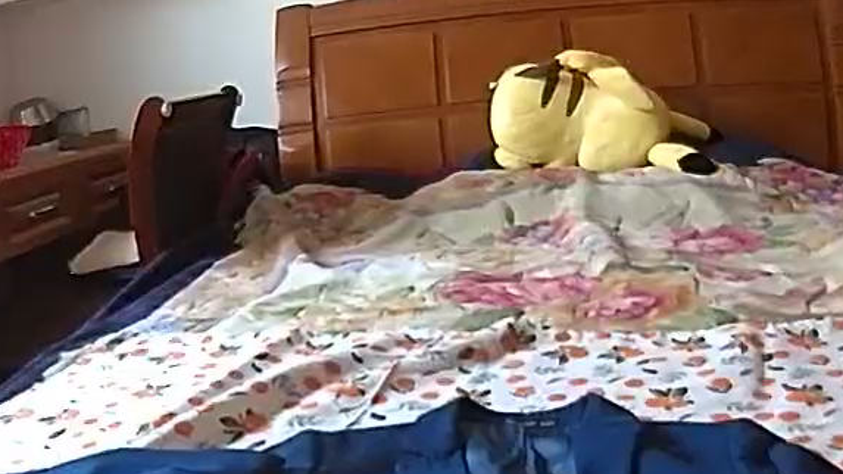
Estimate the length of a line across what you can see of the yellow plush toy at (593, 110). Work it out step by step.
Real span ≈ 39.2 cm
Edge pixels: (490, 109), (674, 111)
Span in pixels = sqrt((674 - 490)^2 + (111 - 109)^2) = 184 px
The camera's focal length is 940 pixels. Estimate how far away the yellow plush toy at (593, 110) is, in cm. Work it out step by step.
Depth = focal length * real span / span in pixels = 940 * 39.2 / 184 = 200.3 cm
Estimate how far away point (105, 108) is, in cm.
224.7
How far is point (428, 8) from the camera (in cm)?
206.5
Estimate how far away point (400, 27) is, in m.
2.083
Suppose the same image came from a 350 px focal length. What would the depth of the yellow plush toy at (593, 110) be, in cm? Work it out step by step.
Depth = focal length * real span / span in pixels = 350 * 39.2 / 184 = 74.6 cm
